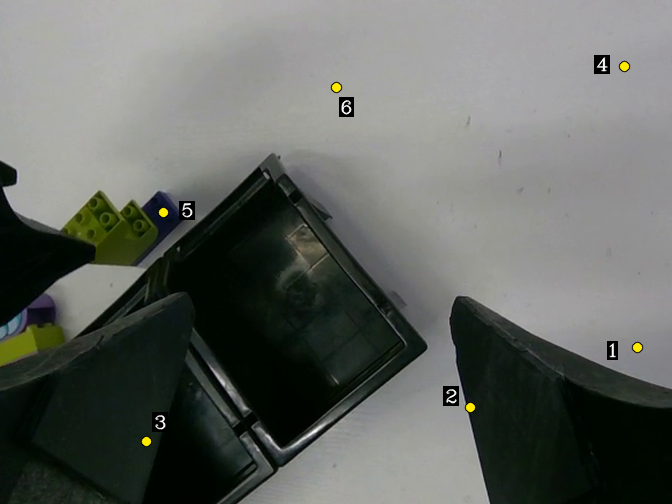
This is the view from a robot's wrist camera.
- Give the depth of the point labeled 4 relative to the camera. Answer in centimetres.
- 32.1 centimetres.
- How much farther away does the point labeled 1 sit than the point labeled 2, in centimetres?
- 18.1 centimetres.
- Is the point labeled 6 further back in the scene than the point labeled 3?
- Yes.
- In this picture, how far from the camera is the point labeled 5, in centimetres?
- 37.8 centimetres.
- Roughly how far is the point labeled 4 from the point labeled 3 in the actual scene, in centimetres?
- 37.4 centimetres.
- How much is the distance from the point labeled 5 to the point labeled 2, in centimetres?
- 31.9 centimetres.
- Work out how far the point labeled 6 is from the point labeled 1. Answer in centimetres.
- 29.4 centimetres.
